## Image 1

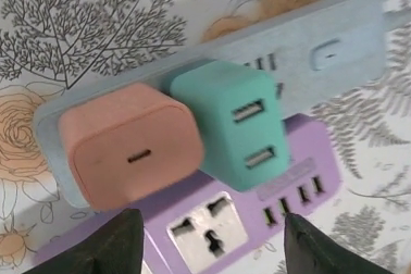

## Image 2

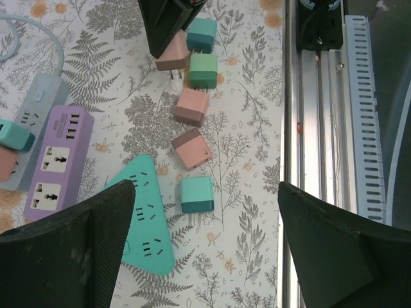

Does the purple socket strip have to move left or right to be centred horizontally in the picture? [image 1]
left

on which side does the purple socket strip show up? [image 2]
left

